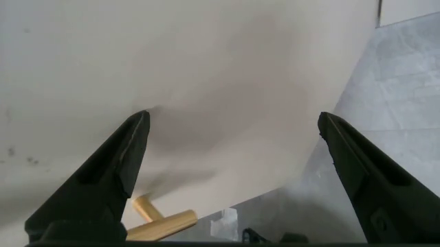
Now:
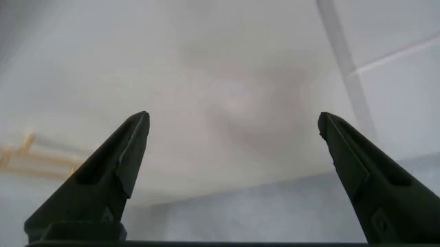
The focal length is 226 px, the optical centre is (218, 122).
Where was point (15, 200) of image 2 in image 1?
out of view
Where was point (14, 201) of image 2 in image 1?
out of view
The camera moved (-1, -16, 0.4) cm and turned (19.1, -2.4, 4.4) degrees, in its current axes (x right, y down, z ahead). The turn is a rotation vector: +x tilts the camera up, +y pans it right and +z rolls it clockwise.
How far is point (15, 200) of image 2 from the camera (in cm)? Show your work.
In image 1: out of view, so can't triangulate
Depth ~ 61.2 cm
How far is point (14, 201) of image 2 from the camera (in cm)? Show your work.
In image 1: out of view, so can't triangulate
Depth ~ 61.1 cm
